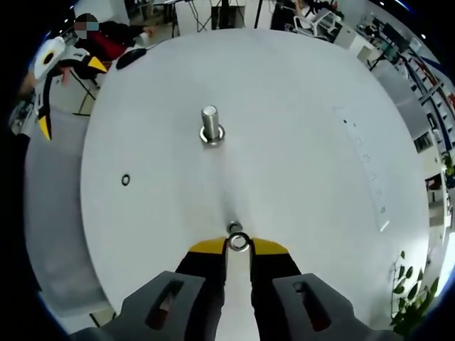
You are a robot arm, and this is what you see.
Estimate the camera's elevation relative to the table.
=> 7.9in
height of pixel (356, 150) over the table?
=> 0.0in
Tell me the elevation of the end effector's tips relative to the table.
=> 2.5in
